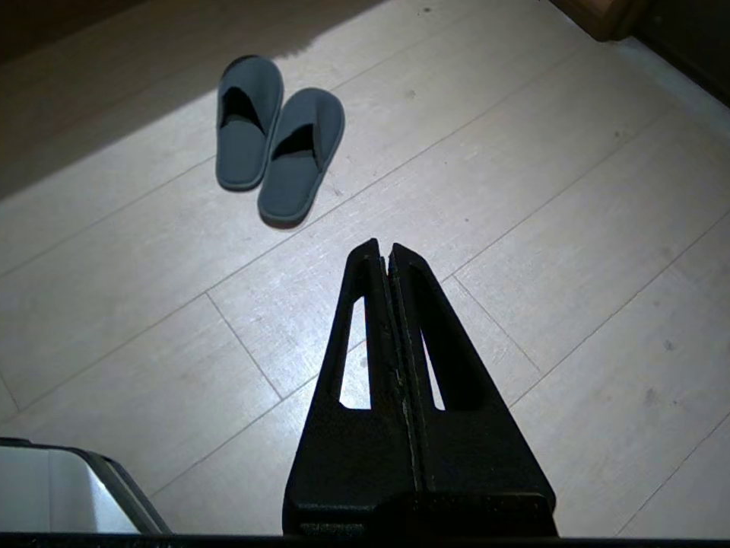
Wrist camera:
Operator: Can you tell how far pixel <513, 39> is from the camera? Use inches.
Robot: 38.2
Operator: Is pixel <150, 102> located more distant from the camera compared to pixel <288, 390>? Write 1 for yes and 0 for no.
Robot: 1
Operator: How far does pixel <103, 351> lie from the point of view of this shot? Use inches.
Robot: 26.4
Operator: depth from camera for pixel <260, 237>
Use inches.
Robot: 29.9
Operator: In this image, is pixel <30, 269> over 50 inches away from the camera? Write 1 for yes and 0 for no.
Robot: 0
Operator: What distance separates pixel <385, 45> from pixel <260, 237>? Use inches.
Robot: 18.4
